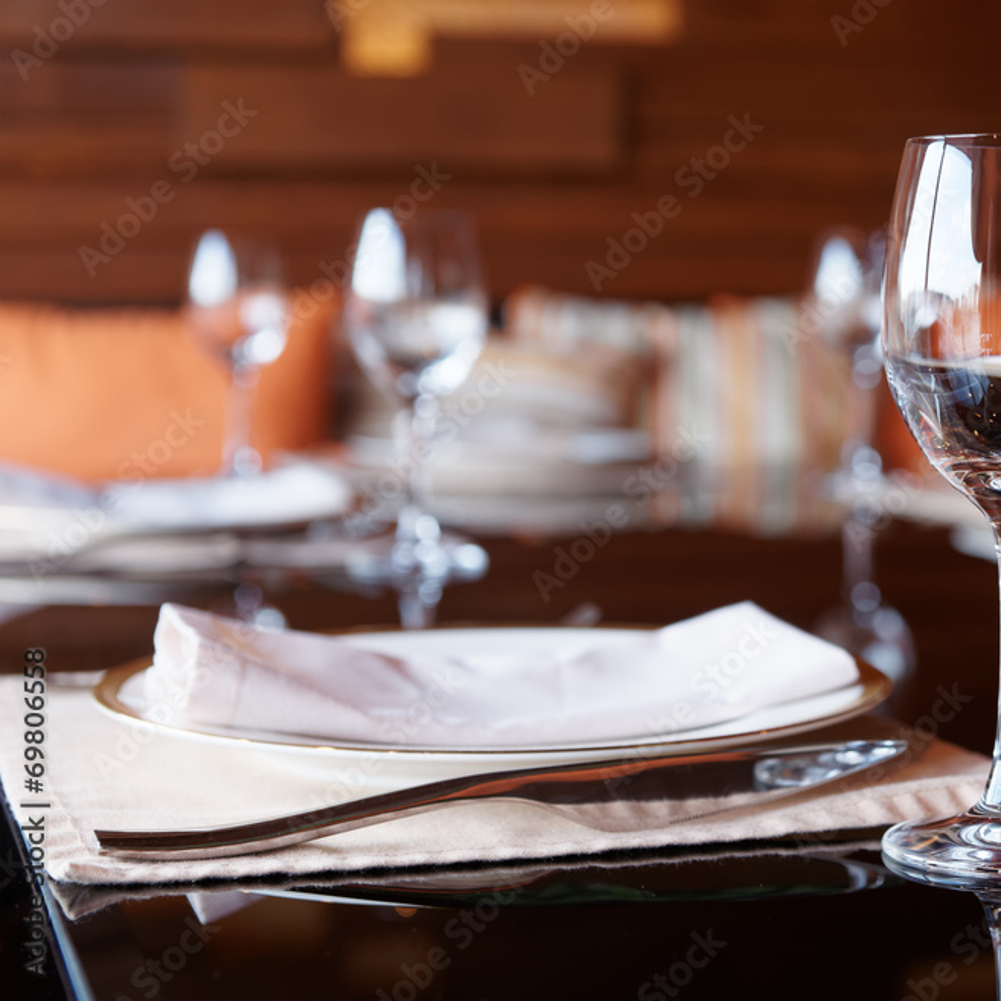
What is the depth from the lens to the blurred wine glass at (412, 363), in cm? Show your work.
Edges: (419, 212), (419, 588)
Actual size parallel to the image plane: about 17.4 cm
Size in the image = 588 - 212 = 376 px
Focal length: about 4070 px
Depth = focal length * actual size / size in the image = 4070 * 17.4 / 376 = 188.3 cm
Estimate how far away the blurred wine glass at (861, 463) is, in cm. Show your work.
Edges: (838, 230), (872, 665)
Actual size parallel to the image plane: about 29.6 cm
Size in the image = sqrt((872 - 838)^2 + (665 - 230)^2) = 436 px
Depth = focal length * actual size / size in the image = 4070 * 29.6 / 436 = 276.3 cm
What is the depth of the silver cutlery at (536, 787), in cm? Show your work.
Edges: (96, 843), (899, 756)
Actual size parallel to the image plane: about 22.0 cm
Size in the image = sqrt((899 - 96)^2 + (843 - 756)^2) = 808 px
Depth = focal length * actual size / size in the image = 4070 * 22.0 / 808 = 110.8 cm
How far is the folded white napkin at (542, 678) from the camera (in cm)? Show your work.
Edges: (148, 678), (856, 674)
Actual size parallel to the image plane: about 20.6 cm
Size in the image = sqrt((856 - 148)^2 + (678 - 674)^2) = 708 px
Depth = focal length * actual size / size in the image = 4070 * 20.6 / 708 = 118.4 cm
